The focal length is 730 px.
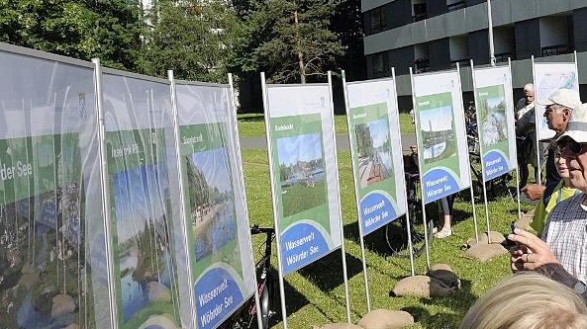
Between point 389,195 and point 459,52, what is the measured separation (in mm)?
34582

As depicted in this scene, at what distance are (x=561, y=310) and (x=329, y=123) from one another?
4851 mm

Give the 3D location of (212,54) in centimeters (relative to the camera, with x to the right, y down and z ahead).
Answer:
(-484, -659, 4432)

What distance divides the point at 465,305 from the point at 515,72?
29.1m

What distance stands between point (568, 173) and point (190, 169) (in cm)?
217

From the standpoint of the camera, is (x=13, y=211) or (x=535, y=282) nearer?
(x=535, y=282)

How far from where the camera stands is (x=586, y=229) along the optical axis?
10.4 feet

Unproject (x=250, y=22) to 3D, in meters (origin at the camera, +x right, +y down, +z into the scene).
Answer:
(-3.61, -12.20, 62.97)

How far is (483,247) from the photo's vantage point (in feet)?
30.8

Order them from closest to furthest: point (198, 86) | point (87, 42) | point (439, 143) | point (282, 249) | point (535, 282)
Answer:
1. point (535, 282)
2. point (198, 86)
3. point (282, 249)
4. point (439, 143)
5. point (87, 42)

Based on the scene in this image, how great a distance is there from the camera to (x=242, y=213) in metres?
5.33

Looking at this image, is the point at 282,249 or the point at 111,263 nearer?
the point at 111,263

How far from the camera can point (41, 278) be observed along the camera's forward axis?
240 cm

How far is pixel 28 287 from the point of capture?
7.58 feet

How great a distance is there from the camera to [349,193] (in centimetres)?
1551

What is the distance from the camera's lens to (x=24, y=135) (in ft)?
7.72

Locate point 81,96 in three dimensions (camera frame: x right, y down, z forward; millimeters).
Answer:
(-821, -266, 2910)

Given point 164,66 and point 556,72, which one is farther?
point 164,66

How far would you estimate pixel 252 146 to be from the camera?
2997cm

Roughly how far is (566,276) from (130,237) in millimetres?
1878

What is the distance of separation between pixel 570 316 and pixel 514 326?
15cm

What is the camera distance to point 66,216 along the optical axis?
2.64 metres

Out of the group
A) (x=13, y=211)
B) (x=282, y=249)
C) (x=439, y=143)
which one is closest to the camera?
(x=13, y=211)
